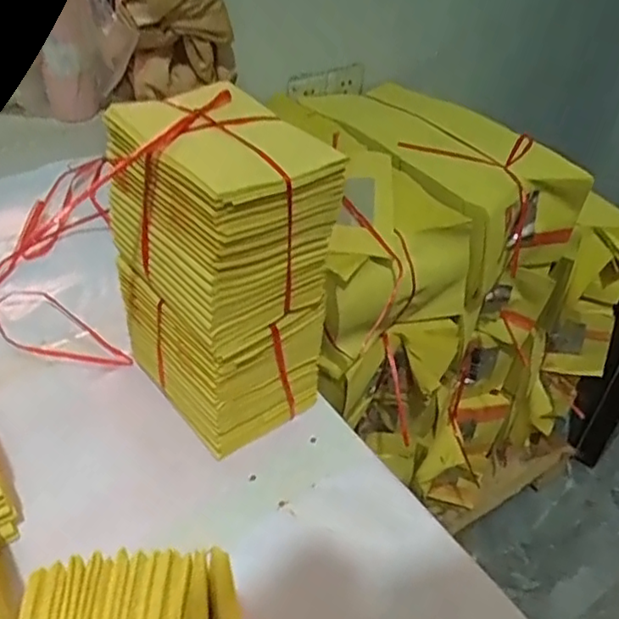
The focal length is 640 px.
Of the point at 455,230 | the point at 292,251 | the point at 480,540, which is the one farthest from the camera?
the point at 480,540

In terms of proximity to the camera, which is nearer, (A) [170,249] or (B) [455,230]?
(A) [170,249]

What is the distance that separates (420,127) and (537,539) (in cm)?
105.0

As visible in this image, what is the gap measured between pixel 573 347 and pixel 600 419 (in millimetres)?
515

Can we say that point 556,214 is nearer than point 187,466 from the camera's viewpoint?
No

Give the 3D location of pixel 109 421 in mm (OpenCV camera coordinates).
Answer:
(-195, 109, 621)

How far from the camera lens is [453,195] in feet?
2.845

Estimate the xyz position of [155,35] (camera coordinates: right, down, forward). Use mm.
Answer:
(-222, -396, 917)

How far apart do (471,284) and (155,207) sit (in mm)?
572

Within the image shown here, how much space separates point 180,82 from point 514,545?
125.1cm

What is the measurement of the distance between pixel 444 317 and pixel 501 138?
1.287 ft

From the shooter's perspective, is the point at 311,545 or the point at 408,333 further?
the point at 408,333

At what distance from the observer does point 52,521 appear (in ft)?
1.781

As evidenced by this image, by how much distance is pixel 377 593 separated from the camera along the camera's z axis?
0.499 m

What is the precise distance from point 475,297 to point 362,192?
242 mm

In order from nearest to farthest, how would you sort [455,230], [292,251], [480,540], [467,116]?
1. [292,251]
2. [455,230]
3. [467,116]
4. [480,540]

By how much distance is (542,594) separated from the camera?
4.707 feet

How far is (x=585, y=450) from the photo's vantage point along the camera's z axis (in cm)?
174.2

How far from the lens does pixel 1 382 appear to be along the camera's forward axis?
2.123 ft

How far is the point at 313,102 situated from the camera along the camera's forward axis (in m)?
1.137

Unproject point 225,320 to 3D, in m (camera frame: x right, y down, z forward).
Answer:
(-0.064, 0.009, 0.485)

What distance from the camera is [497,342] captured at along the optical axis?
1.166 m

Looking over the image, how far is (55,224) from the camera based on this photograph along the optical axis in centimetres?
83.1
